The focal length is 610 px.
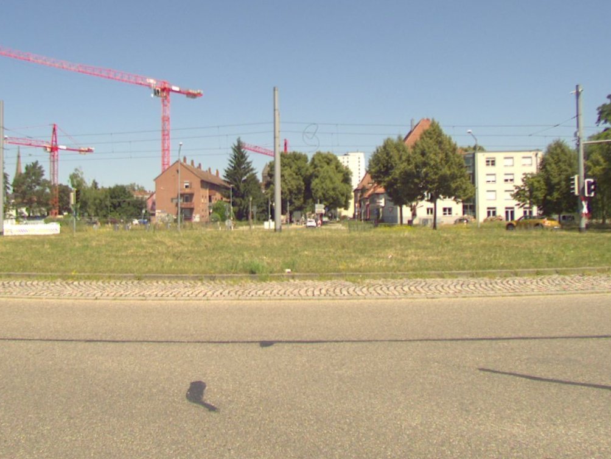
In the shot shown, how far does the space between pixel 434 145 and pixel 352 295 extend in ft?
201

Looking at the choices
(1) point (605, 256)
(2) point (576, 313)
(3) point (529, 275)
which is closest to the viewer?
(2) point (576, 313)

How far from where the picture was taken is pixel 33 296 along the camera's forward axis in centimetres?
980

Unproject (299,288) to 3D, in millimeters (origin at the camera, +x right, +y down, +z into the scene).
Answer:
(-143, 999, 10869)

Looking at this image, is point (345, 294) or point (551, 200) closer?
point (345, 294)

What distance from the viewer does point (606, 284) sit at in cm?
1161

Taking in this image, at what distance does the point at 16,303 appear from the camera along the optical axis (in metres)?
9.32

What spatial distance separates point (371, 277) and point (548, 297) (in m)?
2.98

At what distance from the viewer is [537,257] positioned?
52.0 feet

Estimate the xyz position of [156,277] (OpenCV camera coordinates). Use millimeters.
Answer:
(-2908, 906, 11576)

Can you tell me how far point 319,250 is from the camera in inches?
707

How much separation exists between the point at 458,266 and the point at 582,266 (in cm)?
263

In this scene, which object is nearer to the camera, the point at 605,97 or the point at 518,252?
the point at 518,252

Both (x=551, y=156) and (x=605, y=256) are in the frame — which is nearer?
(x=605, y=256)

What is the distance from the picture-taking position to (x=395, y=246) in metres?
19.6

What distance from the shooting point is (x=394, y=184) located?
80.1 meters

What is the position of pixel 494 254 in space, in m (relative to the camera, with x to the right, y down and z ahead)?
(4.88, 0.62, 16.92)

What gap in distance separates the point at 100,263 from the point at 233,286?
472 centimetres

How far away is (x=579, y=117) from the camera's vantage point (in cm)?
3811

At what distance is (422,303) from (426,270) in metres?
2.96

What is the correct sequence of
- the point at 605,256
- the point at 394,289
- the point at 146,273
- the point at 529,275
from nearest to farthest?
1. the point at 394,289
2. the point at 146,273
3. the point at 529,275
4. the point at 605,256

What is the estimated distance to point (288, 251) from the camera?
17.6 meters

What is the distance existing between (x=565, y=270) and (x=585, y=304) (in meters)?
3.68
